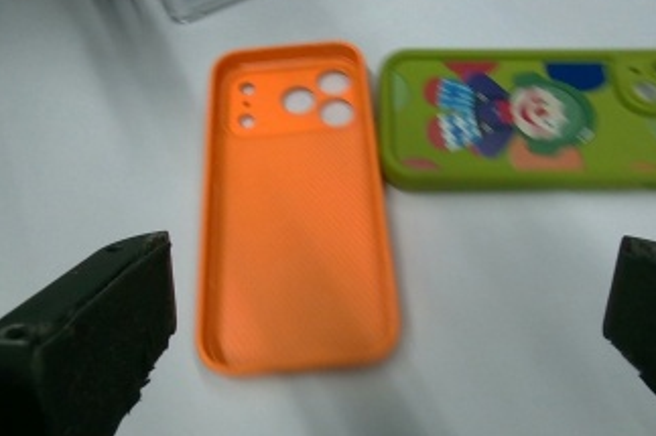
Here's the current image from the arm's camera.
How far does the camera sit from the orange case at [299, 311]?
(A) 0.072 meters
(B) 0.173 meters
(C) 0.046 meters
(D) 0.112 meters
B
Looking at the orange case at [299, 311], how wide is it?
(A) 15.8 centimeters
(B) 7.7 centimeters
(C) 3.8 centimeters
B
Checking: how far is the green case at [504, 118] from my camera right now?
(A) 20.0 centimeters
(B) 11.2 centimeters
A
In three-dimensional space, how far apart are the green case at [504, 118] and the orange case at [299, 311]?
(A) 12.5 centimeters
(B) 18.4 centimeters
A
